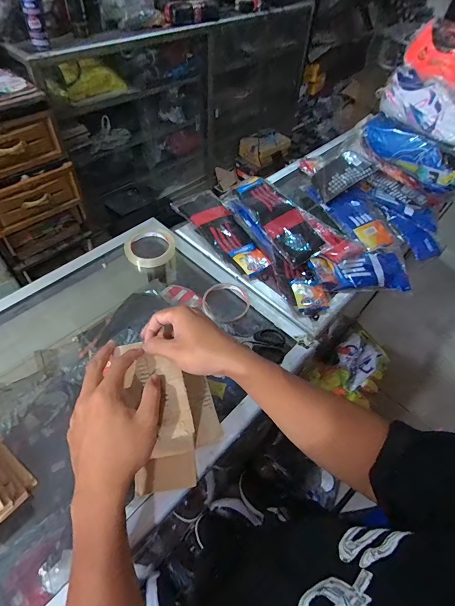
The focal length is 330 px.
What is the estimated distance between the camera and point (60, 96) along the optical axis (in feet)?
4.79

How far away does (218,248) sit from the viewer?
0.69 meters

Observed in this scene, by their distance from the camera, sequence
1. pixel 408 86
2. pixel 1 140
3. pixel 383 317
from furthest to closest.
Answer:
pixel 383 317 → pixel 1 140 → pixel 408 86

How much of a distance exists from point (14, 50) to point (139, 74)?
565mm

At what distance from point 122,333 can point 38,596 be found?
1.283 ft

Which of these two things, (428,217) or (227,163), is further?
(227,163)

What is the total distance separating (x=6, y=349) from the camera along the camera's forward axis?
70.53 inches

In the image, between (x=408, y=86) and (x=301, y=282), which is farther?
(x=408, y=86)

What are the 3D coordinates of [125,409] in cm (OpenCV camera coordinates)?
(-11.1, 11.6, 35.8)

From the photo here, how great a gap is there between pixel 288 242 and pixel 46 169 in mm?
1247

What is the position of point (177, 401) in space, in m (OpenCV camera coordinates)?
(-0.061, 0.120, 0.403)

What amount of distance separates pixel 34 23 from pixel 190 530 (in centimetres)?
186.6

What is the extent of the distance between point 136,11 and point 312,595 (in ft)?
6.88

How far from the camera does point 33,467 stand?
533 mm

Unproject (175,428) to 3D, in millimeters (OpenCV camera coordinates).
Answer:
(-60, 146, 382)

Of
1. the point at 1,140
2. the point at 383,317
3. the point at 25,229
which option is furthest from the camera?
the point at 383,317

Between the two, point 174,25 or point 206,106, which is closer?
point 174,25

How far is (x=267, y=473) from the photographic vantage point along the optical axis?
106.2 cm

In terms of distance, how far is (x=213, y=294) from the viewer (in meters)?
0.64

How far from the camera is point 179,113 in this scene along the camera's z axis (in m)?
1.97

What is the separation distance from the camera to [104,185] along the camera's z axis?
180.7 centimetres

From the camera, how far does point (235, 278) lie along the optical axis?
649mm

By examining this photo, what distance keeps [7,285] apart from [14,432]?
4.101 feet
